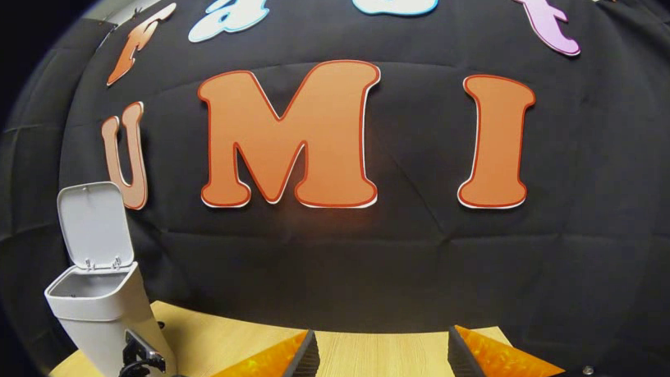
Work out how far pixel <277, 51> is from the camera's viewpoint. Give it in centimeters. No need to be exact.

Approximately 46 centimeters.

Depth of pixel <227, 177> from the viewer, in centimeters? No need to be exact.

Approximately 51 centimeters.

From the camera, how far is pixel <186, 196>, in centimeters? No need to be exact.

Approximately 54 centimeters.

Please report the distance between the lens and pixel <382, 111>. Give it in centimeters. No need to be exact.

Approximately 46 centimeters.

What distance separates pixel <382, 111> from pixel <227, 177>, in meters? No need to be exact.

Approximately 0.33 meters.

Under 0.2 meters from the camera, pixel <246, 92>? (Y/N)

N.

